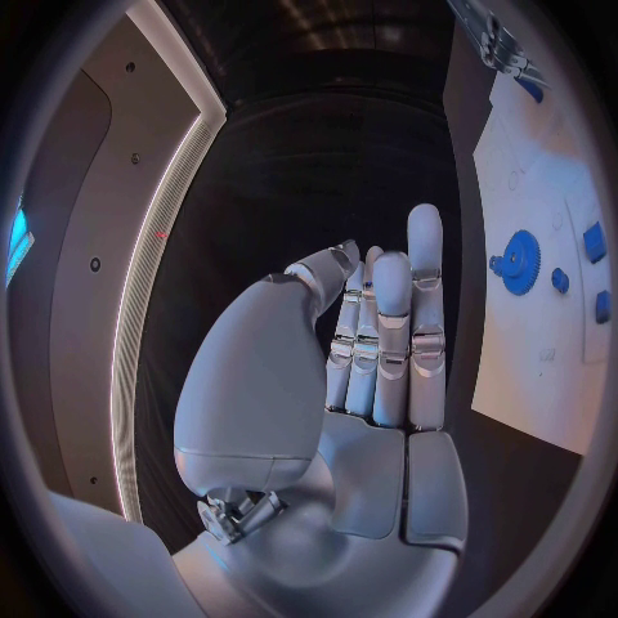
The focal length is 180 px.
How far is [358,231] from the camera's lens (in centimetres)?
57.9

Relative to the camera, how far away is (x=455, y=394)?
0.848 feet

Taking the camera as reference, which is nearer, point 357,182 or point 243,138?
point 357,182

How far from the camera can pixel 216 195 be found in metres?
0.952

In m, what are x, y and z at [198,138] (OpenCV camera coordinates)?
(-1.074, -1.309, 1.165)

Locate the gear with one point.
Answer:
(522, 263)

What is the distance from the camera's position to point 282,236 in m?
0.695

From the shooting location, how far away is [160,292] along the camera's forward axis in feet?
3.348

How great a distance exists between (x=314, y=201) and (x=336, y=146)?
27.9cm

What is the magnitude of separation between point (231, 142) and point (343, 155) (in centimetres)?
100.5

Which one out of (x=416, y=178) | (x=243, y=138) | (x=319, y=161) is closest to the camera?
(x=416, y=178)

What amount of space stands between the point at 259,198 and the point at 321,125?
467 mm

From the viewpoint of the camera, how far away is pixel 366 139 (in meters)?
0.636

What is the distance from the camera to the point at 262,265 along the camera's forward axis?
707 mm

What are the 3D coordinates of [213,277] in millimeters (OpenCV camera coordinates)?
(-503, -134, 812)

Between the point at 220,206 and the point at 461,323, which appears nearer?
the point at 461,323

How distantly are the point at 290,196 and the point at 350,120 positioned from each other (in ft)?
1.550

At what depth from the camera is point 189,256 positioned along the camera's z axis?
3.064 ft
